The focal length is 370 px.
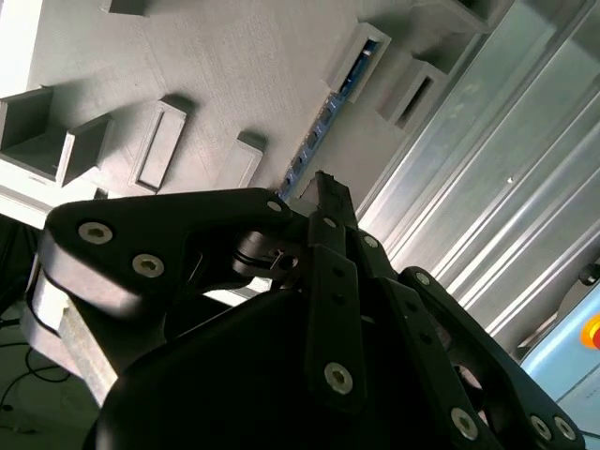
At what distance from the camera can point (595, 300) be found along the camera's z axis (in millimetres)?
246

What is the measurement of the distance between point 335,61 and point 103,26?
0.124 meters

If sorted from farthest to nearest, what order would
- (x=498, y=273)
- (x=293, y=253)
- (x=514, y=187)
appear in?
(x=498, y=273)
(x=514, y=187)
(x=293, y=253)

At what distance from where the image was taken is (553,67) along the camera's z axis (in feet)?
0.701

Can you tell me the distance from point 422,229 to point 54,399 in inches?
65.99

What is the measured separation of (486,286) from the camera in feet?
0.945

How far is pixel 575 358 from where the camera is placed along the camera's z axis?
0.269 meters

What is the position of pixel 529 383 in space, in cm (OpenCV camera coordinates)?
(6.1, 4.3, 9.7)

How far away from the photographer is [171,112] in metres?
0.205

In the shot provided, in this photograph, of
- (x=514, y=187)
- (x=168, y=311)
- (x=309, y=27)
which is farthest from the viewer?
(x=514, y=187)

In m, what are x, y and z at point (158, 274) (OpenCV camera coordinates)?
(-0.028, 0.010, 0.074)

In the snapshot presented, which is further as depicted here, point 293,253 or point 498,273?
point 498,273

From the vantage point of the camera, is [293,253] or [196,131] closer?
[293,253]

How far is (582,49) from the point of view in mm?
209

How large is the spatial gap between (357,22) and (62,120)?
17.8 centimetres

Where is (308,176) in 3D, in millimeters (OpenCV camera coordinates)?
(6, -29, 237)

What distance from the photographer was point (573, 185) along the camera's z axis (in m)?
0.249

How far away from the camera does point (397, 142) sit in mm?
228

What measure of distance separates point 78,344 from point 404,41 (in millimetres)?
204

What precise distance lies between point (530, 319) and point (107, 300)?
13.05 inches

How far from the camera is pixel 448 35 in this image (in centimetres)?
20.1

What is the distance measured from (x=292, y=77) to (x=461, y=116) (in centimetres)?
10.6

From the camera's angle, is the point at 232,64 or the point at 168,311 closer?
the point at 168,311
